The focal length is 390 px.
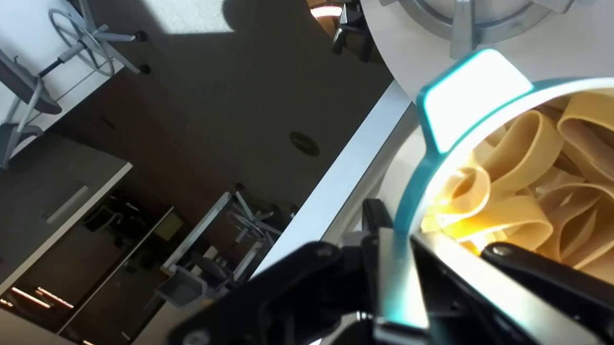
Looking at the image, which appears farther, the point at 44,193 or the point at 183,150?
the point at 44,193

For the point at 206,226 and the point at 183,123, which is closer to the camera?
the point at 183,123

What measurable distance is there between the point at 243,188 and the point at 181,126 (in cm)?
80.4

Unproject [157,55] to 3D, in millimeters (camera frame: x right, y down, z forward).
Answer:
(-1011, -796, 2662)

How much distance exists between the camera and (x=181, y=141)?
3.619 metres

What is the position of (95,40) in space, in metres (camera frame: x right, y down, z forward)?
(-1.504, -0.941, 2.814)

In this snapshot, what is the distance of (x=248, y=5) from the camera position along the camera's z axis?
1.770 m

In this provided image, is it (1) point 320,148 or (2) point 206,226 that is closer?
(1) point 320,148

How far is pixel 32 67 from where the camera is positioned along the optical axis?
9.302ft

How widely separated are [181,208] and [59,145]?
149.0cm

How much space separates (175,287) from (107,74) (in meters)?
1.938

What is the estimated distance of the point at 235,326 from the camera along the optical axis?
0.083 metres

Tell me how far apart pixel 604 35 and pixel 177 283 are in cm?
376.7

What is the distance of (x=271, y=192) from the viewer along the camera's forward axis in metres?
3.478

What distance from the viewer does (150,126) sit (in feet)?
12.306

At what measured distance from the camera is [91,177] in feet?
14.109

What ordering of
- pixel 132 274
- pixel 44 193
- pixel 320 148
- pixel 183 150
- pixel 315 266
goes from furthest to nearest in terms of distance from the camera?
pixel 132 274, pixel 44 193, pixel 183 150, pixel 320 148, pixel 315 266

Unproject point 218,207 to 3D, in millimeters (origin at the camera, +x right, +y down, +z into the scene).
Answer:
(-904, 354, 4013)

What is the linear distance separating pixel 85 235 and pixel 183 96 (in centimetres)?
263.2

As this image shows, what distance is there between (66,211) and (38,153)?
0.793m

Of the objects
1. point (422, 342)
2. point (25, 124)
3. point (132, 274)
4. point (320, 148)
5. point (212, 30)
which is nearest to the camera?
point (422, 342)

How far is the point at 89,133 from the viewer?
15.341 ft

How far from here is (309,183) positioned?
9.496 feet
